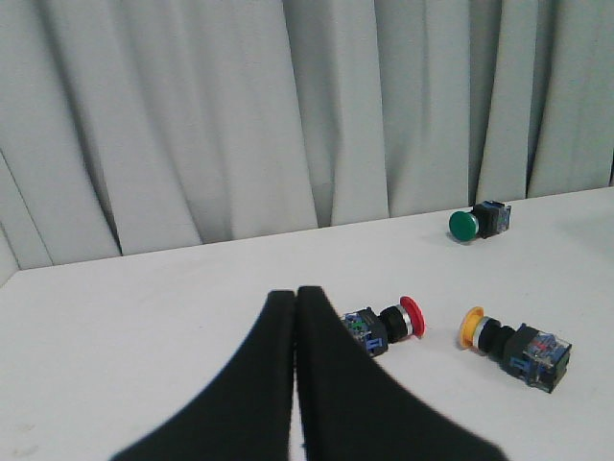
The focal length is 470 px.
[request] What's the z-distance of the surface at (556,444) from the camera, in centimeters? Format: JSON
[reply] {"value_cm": 31.2}
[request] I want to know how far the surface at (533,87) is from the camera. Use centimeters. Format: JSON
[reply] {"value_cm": 62.2}
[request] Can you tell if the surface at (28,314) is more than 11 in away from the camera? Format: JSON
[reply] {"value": true}
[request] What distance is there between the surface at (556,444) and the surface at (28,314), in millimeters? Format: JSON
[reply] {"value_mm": 530}
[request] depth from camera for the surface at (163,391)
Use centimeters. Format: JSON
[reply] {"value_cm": 39.6}
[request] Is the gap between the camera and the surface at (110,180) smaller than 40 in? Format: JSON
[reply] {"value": true}
